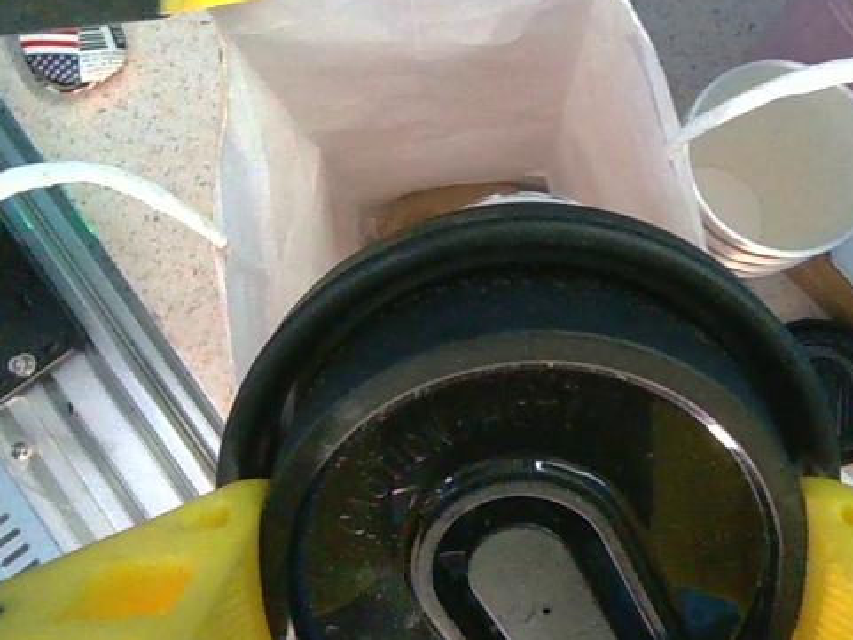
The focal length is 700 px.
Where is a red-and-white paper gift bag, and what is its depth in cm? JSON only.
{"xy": [437, 66], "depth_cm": 24.3}
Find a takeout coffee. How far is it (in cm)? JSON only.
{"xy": [525, 438], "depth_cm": 8.0}
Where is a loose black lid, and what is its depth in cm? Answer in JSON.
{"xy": [845, 385], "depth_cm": 40.5}
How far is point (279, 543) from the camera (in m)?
0.08
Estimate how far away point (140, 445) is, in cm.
41.1
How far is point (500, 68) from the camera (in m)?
0.25
